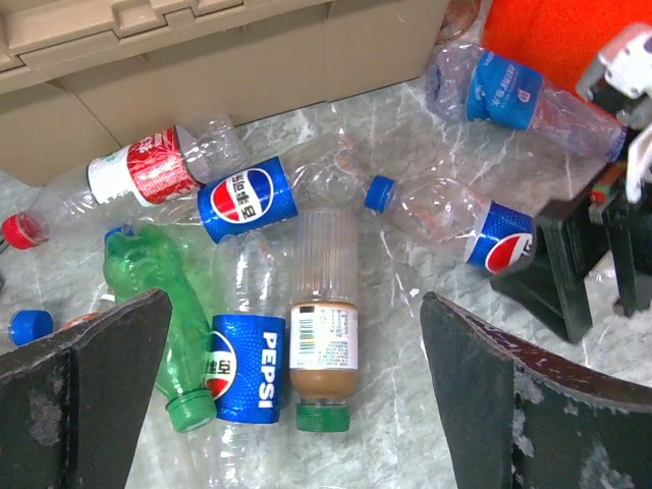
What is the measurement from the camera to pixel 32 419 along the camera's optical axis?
7.4 centimetres

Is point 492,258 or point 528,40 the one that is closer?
point 492,258

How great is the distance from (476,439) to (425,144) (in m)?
0.36

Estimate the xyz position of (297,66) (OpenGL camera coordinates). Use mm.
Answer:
(-24, 152, -375)

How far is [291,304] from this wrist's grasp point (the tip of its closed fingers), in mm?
207

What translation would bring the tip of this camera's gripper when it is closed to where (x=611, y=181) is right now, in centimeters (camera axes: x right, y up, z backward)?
(16.1, 5.1, -8.6)

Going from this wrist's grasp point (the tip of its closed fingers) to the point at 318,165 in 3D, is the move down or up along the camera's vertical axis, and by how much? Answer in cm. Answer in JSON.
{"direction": "up", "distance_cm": 8.3}

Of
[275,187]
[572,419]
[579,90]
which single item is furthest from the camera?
[275,187]

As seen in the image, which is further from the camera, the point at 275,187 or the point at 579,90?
the point at 275,187

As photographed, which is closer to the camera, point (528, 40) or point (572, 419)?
point (572, 419)

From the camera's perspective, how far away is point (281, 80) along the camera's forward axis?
0.39 meters

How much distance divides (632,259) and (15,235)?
0.46 meters

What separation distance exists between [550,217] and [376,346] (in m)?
0.18

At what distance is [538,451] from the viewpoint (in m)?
0.07

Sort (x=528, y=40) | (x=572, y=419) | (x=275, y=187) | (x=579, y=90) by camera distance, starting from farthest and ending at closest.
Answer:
1. (x=528, y=40)
2. (x=275, y=187)
3. (x=579, y=90)
4. (x=572, y=419)

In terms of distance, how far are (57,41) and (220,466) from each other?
1.044ft

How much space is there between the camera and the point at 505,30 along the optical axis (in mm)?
417

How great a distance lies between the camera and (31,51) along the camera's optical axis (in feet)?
0.84

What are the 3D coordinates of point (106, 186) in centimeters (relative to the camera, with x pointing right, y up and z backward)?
(-18.2, 4.8, -35.7)

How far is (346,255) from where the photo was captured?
360 millimetres

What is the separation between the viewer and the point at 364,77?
418 millimetres

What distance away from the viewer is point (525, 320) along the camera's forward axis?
0.37m

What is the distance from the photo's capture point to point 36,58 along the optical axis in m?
0.26

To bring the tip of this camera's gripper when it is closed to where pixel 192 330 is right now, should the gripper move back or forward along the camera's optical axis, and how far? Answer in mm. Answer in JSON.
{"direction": "forward", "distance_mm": 164}

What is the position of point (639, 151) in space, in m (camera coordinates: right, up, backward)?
(0.155, 0.046, -0.221)

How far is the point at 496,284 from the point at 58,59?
0.33 metres

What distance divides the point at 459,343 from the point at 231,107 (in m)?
0.35
